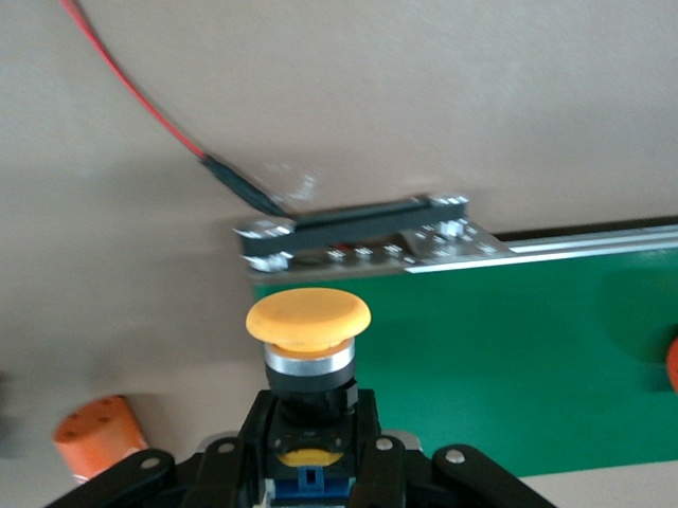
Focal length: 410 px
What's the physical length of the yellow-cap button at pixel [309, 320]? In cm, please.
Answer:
I'd guess 3.9 centimetres.
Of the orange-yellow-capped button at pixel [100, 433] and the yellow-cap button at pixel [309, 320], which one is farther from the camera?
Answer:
It's the orange-yellow-capped button.
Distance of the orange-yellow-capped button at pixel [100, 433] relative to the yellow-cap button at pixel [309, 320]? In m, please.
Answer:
It comes to 0.228 metres.
